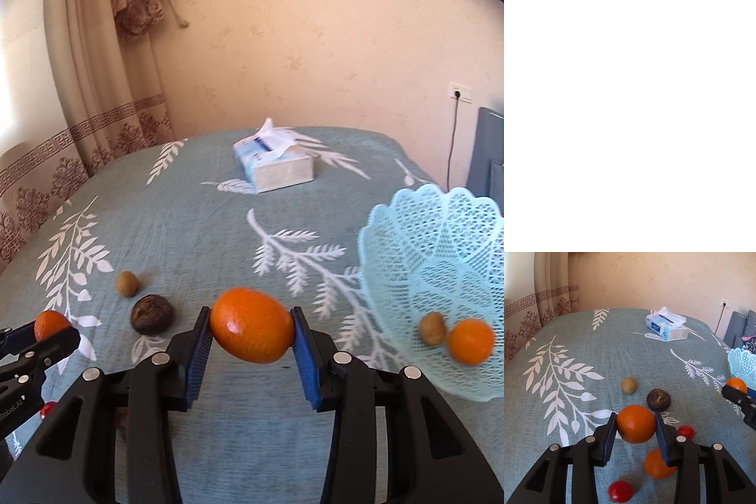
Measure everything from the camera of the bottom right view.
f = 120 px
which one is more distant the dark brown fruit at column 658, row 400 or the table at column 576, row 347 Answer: the table
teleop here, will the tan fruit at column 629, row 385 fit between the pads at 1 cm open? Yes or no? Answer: no
